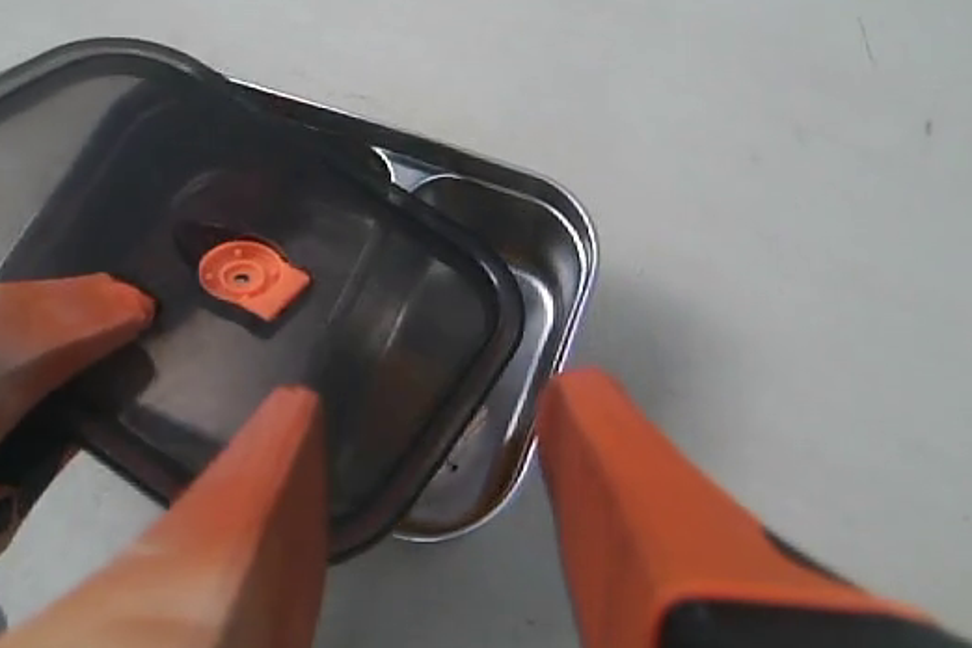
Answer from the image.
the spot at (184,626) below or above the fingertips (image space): below
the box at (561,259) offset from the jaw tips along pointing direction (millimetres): 254
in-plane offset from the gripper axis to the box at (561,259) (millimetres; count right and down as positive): 55, 85
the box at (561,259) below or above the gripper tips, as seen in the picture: above
